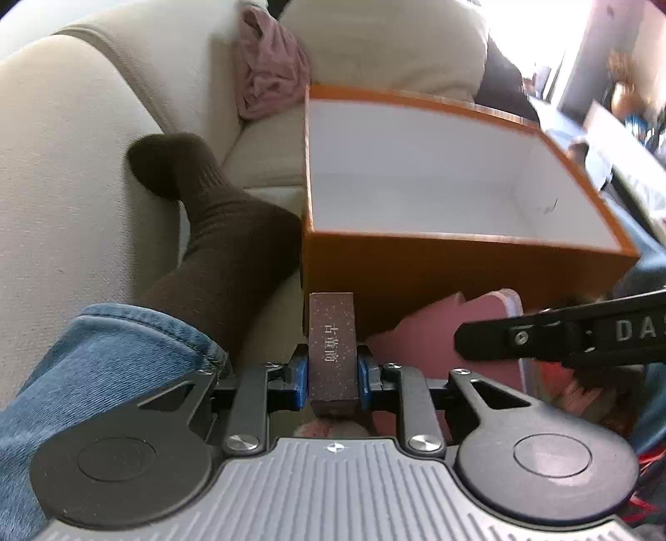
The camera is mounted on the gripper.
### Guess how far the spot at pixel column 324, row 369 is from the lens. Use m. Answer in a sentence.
The range from the camera to the spot at pixel column 324, row 369 is 0.125 metres.

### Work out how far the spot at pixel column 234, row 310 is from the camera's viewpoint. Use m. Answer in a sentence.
The spot at pixel column 234, row 310 is at a depth of 0.207 metres.

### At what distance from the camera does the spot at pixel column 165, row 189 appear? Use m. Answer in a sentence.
Measured from the camera, the spot at pixel column 165, row 189 is 0.260 metres away.

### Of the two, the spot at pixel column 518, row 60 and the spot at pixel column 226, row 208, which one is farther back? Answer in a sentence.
Given the spot at pixel column 518, row 60 and the spot at pixel column 226, row 208, the farther one from the lens is the spot at pixel column 518, row 60.

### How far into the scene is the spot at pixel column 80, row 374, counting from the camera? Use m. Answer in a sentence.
The range from the camera to the spot at pixel column 80, row 374 is 0.111 metres.

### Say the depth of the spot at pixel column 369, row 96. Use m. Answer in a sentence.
Along the camera's viewing axis, the spot at pixel column 369, row 96 is 0.268 metres out.

